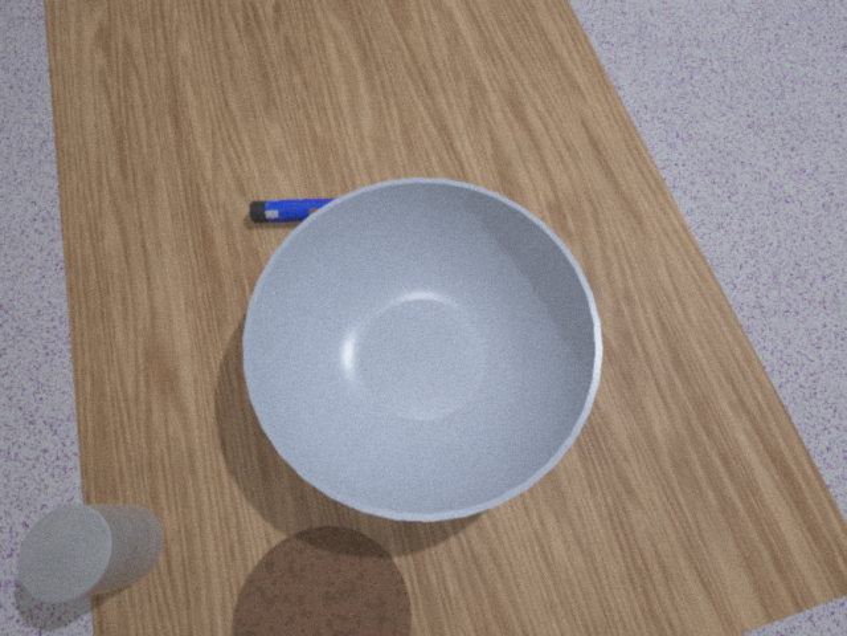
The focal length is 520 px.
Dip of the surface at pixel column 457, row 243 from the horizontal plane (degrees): 50
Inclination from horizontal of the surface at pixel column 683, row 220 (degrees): 5
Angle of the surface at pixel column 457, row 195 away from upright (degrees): 20
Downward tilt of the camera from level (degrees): 70
